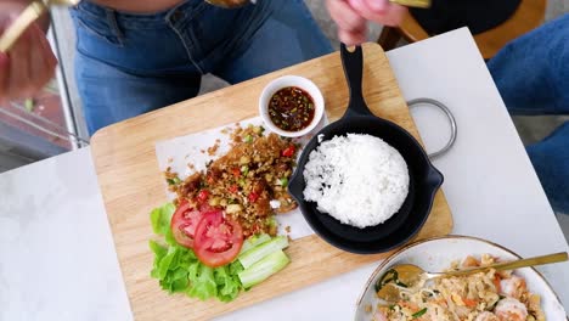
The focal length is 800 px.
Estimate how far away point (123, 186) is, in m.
0.942
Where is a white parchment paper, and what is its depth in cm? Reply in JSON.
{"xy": [201, 157], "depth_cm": 95.3}
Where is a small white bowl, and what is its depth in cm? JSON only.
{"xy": [297, 84], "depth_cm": 94.8}
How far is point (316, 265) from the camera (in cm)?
91.5
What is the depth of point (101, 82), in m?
1.033
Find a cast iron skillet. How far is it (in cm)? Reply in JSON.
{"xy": [390, 136], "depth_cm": 92.6}
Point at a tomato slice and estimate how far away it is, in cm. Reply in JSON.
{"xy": [218, 240], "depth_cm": 91.6}
